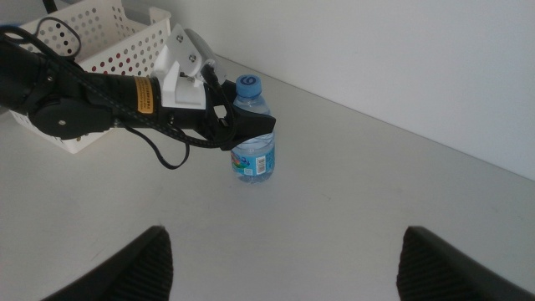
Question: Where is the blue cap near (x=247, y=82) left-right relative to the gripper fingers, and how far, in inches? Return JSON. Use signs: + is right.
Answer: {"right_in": -1.2}

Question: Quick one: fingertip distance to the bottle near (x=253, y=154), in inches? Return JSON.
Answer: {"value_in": 14.9}

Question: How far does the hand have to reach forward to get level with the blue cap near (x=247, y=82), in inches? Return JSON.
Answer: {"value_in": 13.5}

